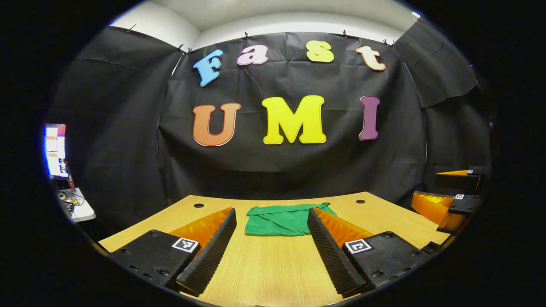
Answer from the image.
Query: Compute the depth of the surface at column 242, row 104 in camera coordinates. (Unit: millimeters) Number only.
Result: 690
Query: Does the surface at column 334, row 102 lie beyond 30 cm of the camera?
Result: Yes
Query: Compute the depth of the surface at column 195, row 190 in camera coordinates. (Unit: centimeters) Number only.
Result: 73.0
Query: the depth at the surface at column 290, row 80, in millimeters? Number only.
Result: 641
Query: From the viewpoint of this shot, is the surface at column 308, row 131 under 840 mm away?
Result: Yes
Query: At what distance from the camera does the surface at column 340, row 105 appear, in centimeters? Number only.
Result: 61.6
